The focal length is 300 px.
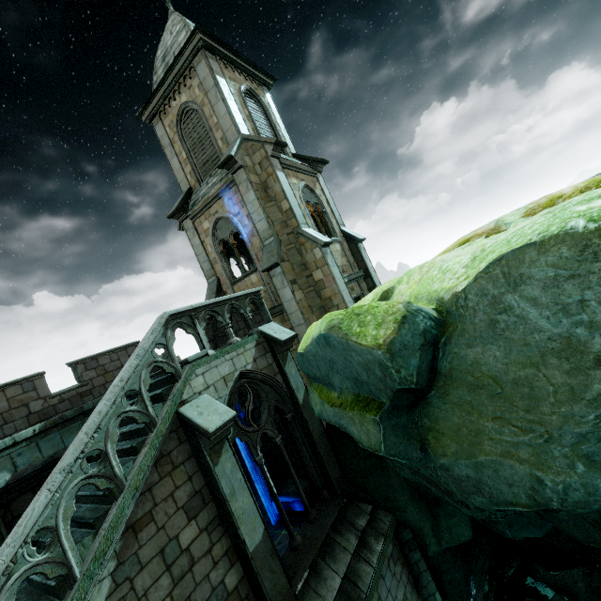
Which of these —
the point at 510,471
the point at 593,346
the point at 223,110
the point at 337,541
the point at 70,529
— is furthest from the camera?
the point at 223,110

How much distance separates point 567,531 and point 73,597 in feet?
22.6

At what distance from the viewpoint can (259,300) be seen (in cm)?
951

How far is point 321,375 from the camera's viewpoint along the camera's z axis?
21.1 feet

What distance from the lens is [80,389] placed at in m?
10.3

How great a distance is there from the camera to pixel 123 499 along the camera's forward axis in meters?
5.00

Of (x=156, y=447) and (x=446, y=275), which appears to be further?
(x=156, y=447)

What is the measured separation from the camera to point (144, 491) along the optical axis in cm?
543

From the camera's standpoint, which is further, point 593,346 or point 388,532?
point 388,532

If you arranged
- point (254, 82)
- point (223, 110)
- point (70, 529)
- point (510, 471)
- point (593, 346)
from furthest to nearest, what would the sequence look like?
point (254, 82) → point (223, 110) → point (70, 529) → point (510, 471) → point (593, 346)

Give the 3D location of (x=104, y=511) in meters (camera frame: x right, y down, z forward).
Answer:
(-3.22, 3.47, 4.95)

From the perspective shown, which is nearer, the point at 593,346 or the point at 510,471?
the point at 593,346

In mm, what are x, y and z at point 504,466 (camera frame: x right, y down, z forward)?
(2473, 2007, 3639)

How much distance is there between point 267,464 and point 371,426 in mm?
7400

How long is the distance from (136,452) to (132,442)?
30 cm

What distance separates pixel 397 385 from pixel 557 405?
168cm

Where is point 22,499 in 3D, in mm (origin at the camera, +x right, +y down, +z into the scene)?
(-5527, 3942, 5965)

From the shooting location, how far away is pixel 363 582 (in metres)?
7.12

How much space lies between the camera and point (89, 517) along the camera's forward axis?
4996 mm

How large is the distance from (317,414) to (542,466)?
4.27 metres

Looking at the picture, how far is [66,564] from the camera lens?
4297 mm

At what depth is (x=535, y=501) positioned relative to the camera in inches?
135

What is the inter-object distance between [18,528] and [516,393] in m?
6.71
